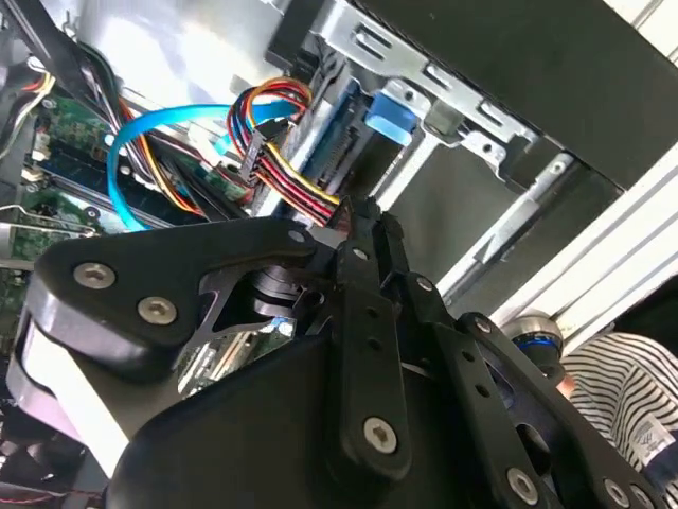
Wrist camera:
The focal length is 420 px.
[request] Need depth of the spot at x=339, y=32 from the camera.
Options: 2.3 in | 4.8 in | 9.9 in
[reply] 4.8 in
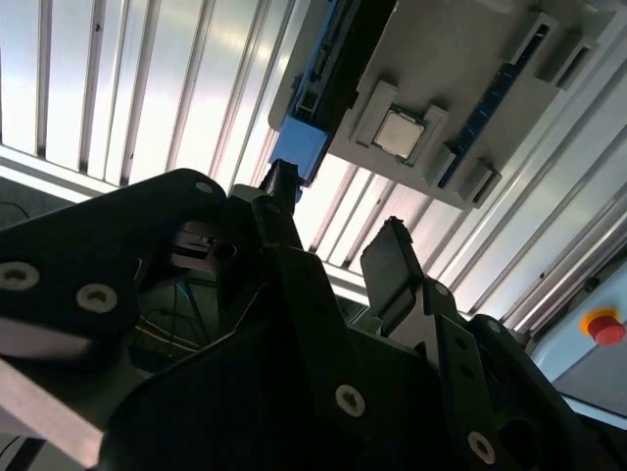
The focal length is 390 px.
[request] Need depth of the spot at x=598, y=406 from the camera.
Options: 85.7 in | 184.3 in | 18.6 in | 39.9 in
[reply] 18.6 in
